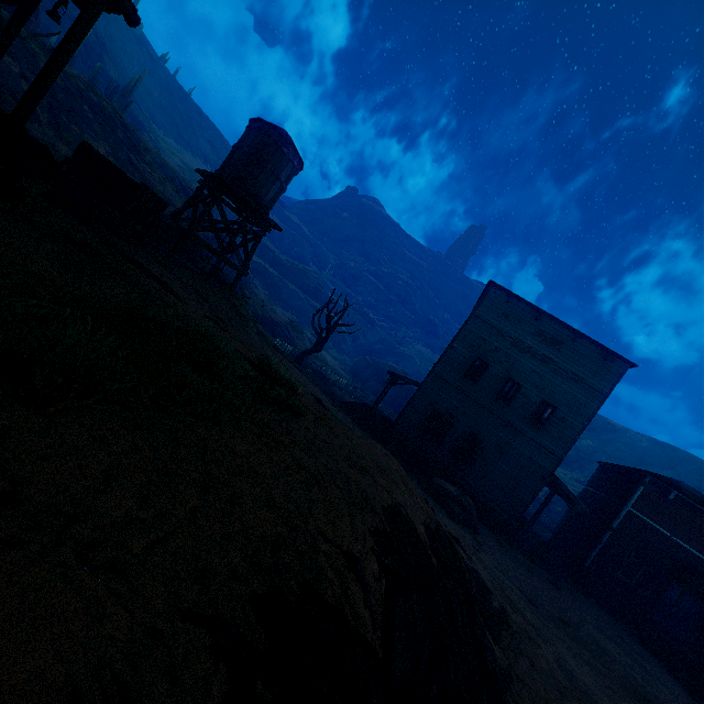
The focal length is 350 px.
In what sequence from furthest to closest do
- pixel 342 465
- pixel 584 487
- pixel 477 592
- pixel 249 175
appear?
pixel 584 487, pixel 249 175, pixel 477 592, pixel 342 465

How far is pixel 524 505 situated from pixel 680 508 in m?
7.74

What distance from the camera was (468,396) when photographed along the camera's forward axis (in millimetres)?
19469

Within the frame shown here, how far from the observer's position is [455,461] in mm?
19188

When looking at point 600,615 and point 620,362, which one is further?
point 620,362

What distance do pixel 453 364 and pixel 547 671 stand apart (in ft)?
44.6

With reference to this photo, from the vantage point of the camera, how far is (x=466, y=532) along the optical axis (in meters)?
14.4

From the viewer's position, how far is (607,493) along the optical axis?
21562 mm

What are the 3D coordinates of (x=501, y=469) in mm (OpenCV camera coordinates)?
(7920, 6225, 18703)

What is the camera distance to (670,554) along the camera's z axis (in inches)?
693

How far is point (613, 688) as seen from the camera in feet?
31.9

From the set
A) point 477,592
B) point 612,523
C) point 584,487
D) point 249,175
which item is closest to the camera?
point 477,592

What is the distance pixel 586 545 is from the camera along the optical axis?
19.7m

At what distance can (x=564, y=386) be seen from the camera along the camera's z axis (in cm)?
1861

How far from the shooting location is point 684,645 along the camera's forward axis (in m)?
16.7

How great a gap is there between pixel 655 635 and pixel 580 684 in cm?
1187

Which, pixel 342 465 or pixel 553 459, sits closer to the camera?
pixel 342 465

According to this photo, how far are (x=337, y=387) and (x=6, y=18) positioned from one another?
95.3ft

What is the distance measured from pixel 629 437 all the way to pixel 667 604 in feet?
176

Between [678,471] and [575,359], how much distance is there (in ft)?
187

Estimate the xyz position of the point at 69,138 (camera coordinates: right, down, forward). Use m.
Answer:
(-13.89, -10.53, 17.33)

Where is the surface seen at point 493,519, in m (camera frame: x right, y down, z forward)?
(7.46, 8.85, 18.58)

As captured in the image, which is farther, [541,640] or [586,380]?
[586,380]
